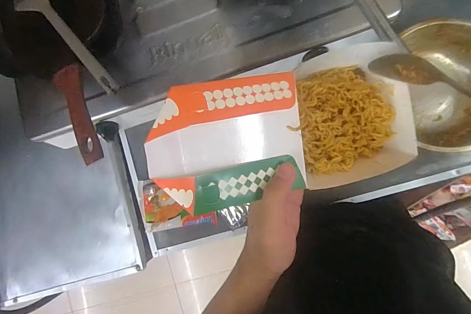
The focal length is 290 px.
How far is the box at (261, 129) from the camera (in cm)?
25.9
